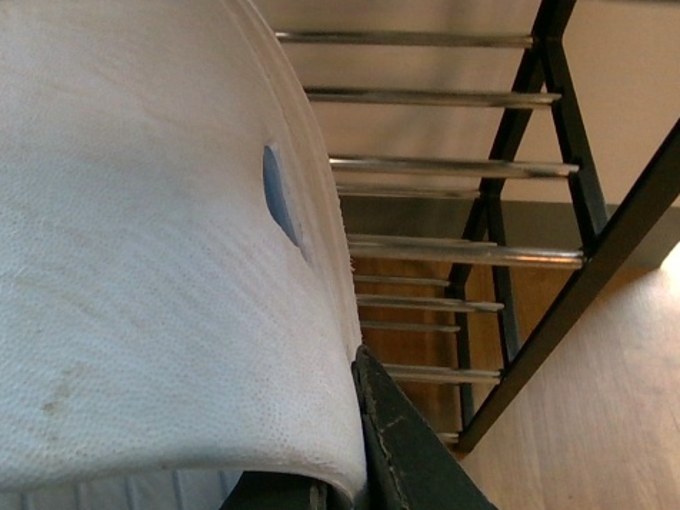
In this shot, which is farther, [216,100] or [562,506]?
[562,506]

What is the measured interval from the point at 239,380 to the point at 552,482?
2.138 ft

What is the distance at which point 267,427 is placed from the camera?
0.062 meters

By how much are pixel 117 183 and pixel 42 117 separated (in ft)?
0.043

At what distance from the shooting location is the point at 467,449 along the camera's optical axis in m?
0.599

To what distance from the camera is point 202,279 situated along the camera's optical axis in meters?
0.064

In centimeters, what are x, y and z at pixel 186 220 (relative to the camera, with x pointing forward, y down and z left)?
(6.6, -0.4, 1.8)

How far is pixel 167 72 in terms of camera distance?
78 millimetres

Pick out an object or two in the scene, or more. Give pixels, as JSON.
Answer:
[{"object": "shoe rack", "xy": [452, 167]}]

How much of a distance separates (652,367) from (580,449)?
0.143 m

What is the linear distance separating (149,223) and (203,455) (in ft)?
0.085

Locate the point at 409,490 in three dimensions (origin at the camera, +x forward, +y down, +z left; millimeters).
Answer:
(67, 27, -8)

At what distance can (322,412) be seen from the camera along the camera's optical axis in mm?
70

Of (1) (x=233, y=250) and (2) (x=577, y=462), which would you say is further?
(2) (x=577, y=462)

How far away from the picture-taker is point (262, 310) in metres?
0.068

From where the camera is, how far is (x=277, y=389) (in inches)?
2.57

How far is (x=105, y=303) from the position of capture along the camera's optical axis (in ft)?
0.193

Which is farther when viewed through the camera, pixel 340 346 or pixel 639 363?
pixel 639 363
